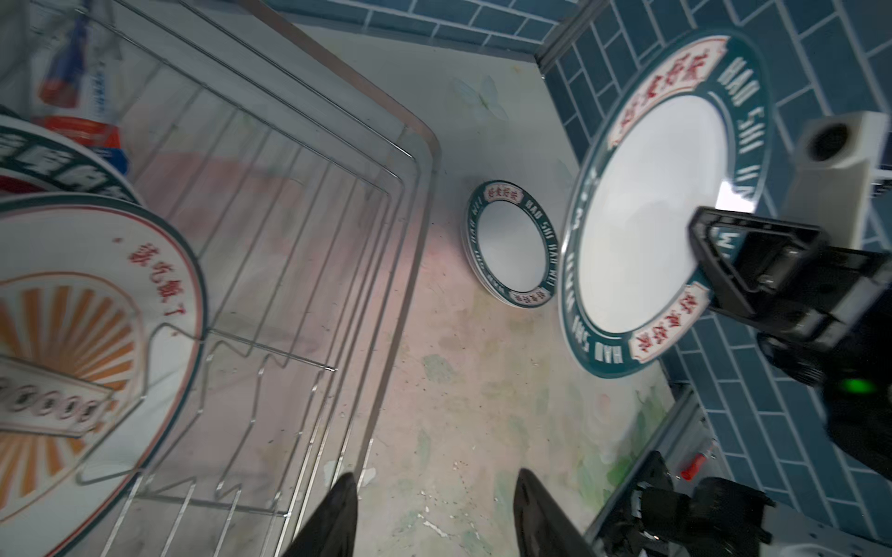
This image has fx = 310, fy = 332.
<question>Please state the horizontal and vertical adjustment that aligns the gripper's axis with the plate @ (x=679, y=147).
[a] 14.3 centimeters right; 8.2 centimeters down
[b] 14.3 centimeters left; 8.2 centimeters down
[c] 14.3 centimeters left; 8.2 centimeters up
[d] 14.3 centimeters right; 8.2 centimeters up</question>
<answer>d</answer>
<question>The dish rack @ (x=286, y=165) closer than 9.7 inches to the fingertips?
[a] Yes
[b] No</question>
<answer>b</answer>
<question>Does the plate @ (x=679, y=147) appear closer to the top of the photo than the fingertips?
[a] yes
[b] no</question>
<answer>a</answer>
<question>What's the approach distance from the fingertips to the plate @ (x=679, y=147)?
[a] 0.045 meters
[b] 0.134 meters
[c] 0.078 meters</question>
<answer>b</answer>
